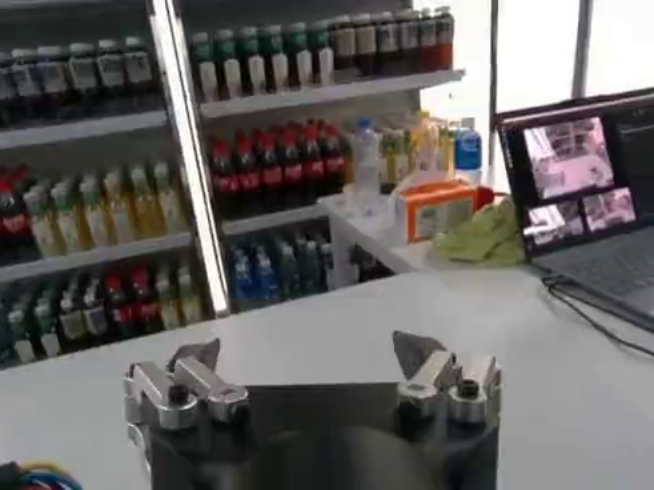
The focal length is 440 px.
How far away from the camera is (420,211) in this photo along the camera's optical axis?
86.2 cm

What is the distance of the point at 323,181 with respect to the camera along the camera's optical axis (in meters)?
1.453

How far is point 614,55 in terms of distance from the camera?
233.1 cm

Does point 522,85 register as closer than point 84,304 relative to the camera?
No

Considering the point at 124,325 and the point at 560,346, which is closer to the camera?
the point at 560,346

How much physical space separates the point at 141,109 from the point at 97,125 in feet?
0.436

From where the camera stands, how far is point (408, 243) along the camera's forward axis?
0.883 meters

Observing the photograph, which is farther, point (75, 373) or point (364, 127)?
point (364, 127)

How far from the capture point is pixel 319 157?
55.79 inches

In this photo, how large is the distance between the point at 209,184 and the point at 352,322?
76.0 cm

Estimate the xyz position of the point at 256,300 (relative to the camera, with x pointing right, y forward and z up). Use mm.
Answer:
(-236, 1448, -183)

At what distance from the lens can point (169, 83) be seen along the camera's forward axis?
110.3 cm

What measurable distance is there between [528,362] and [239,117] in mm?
1320

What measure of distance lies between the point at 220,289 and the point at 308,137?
0.558m

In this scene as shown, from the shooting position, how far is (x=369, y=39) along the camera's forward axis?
1.392 m

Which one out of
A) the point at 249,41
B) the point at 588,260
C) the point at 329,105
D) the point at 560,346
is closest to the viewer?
the point at 560,346

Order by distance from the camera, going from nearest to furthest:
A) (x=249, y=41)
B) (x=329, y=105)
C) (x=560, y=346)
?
(x=560, y=346) → (x=249, y=41) → (x=329, y=105)

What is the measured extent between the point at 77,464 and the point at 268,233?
1.237 meters

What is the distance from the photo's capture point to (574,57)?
227.8cm

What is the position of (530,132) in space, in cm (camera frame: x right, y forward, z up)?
(33.3, 74.5, 18.4)

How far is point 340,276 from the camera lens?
1.334 m

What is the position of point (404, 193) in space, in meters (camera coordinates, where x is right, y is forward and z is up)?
(0.153, 0.895, 0.102)

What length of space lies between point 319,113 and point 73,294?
1.073 metres
